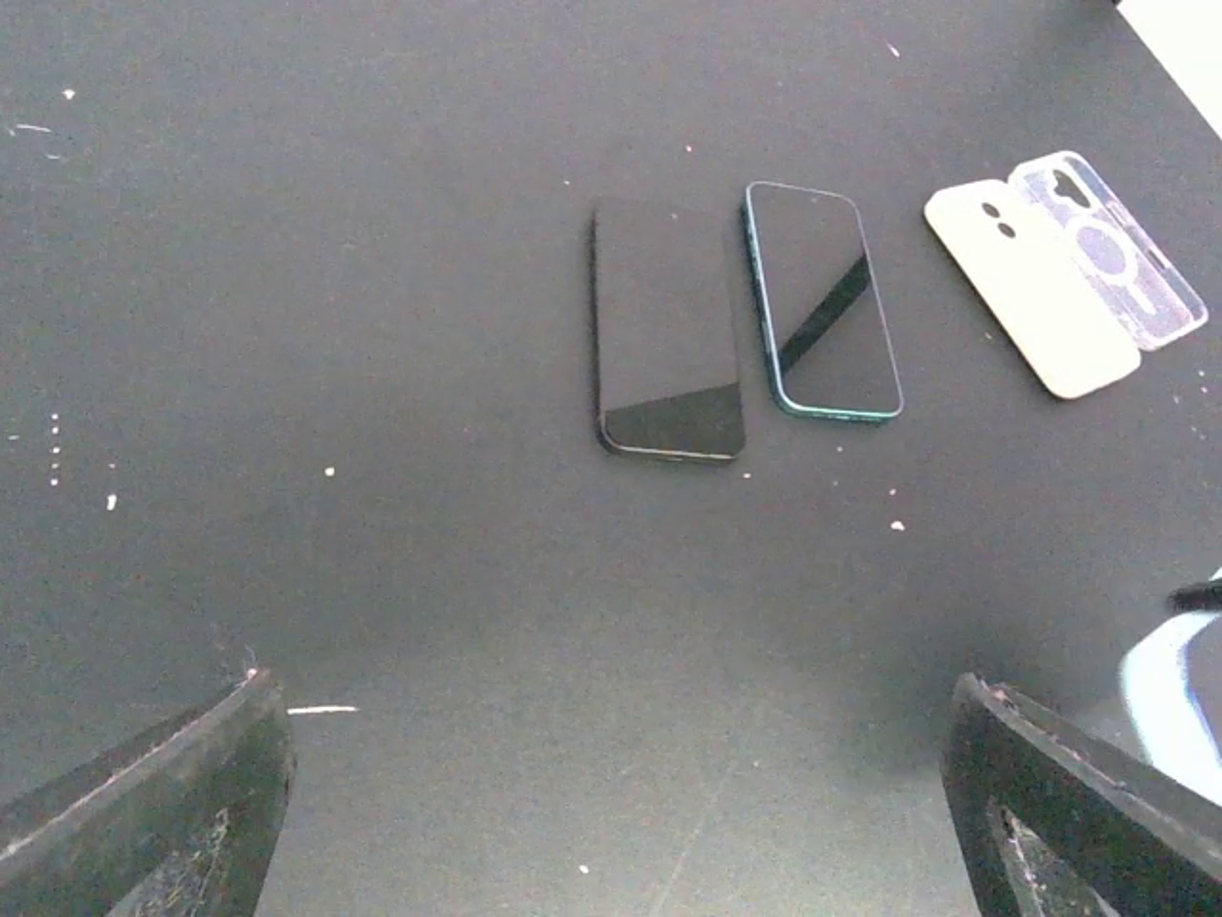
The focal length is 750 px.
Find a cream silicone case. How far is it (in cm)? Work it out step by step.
Pixel: (1051, 310)
Opposite edges: (965, 186), (1106, 384)
Size in pixels = sqrt((1106 - 965)^2 + (384 - 186)^2) = 243 px
True size: about 15.4 cm
Distance = focal length * true size / size in pixels = 750 * 15.4 / 243 = 47.5 cm
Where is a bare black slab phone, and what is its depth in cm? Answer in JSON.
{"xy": [663, 333], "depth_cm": 36.3}
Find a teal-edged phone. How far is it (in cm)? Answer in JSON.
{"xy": [829, 354], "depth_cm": 38.5}
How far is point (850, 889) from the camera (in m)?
0.280
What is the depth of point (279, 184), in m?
0.345
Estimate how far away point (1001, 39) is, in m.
0.594
